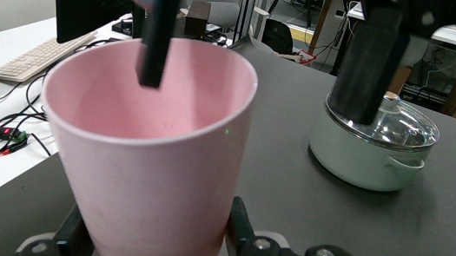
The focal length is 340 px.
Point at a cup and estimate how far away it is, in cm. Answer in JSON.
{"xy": [151, 155], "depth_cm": 8.2}
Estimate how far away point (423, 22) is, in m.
0.149
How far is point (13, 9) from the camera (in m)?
2.329
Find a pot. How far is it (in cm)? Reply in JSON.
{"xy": [380, 155], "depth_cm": 67.2}
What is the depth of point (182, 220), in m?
0.102
